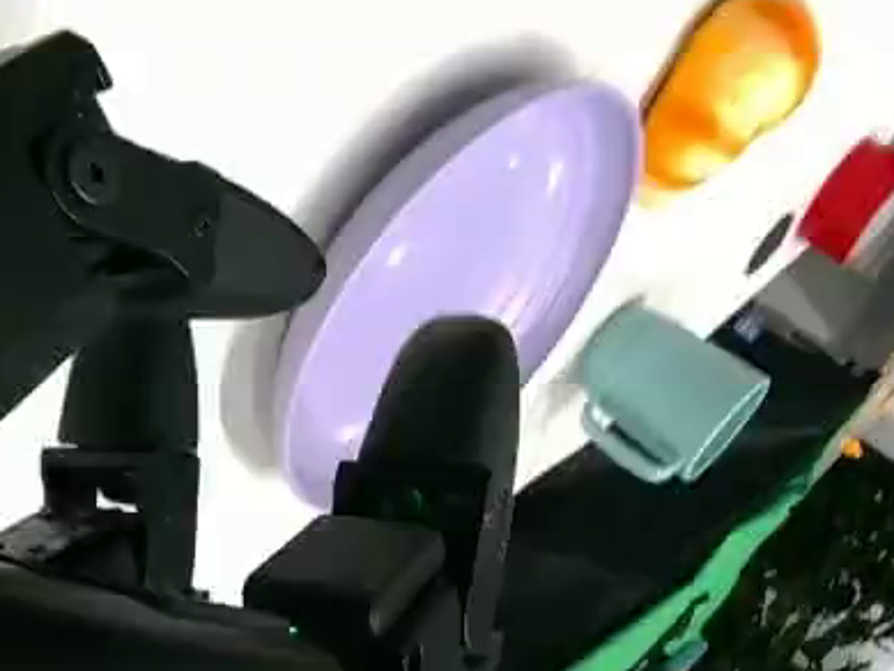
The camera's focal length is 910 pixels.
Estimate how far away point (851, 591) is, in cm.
453.4
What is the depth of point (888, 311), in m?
2.141
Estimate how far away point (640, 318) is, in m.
0.563
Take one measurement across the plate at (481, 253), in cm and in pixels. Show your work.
Physical size ~ 18.3 cm
Opposite edges: (281, 471), (621, 97)
Apparent size = sqrt((621 - 281)**2 + (471 - 97)**2) = 505 px
